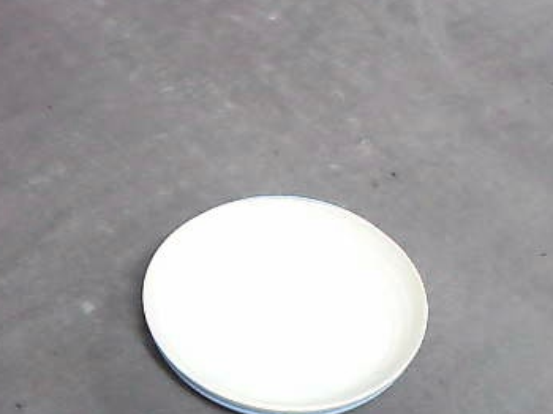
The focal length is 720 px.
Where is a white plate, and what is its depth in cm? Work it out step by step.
Position in the image: (285, 307)
Opposite edges: (144, 308), (427, 308)
Size in pixels = 427 - 144 = 283 px
Actual size ~ 20.7 cm
Depth = focal length * actual size / size in pixels = 720 * 20.7 / 283 = 52.7 cm
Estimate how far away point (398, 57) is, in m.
0.761
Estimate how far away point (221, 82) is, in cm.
69.2
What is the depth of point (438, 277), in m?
0.581
